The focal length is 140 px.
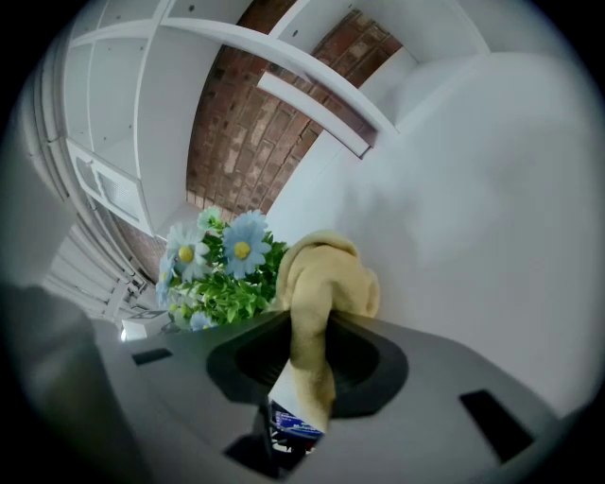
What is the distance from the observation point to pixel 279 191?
25.05 inches

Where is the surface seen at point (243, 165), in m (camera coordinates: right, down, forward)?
(-0.275, -0.324, 0.548)

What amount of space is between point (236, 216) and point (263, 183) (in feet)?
0.928

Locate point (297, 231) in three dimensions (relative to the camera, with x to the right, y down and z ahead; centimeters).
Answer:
(-2.9, -2.8, 41.3)

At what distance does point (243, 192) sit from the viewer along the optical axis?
648 mm

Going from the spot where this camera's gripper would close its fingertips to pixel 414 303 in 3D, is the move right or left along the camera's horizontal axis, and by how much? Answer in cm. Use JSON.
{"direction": "right", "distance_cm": 10.3}

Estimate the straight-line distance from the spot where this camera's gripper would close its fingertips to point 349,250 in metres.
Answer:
0.060

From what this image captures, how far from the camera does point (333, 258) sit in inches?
4.03

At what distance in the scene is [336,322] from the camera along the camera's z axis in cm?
8.3

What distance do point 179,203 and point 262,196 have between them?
0.434m

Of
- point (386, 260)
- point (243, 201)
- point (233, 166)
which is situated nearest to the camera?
point (386, 260)

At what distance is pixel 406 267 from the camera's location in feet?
0.410

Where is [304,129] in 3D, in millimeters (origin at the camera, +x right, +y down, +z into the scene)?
(-9, -394, 435)

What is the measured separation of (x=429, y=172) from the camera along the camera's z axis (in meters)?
0.129

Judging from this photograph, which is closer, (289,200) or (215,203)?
(289,200)

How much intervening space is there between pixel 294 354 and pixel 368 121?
1.304 ft

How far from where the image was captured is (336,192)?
0.996 feet

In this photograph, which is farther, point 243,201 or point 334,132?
point 243,201

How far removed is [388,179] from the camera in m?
0.186

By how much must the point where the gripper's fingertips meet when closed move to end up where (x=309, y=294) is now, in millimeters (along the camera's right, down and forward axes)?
(9, -17, -13)

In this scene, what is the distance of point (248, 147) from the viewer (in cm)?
48.8

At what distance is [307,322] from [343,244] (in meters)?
0.063

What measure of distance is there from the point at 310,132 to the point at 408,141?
0.388 m

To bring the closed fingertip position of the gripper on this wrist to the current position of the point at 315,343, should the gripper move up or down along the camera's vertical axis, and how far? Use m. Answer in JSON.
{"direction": "down", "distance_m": 0.022}

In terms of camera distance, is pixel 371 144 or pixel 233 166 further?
pixel 233 166

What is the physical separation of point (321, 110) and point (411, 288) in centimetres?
30.1

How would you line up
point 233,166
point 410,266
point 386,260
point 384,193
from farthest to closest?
point 233,166, point 384,193, point 386,260, point 410,266
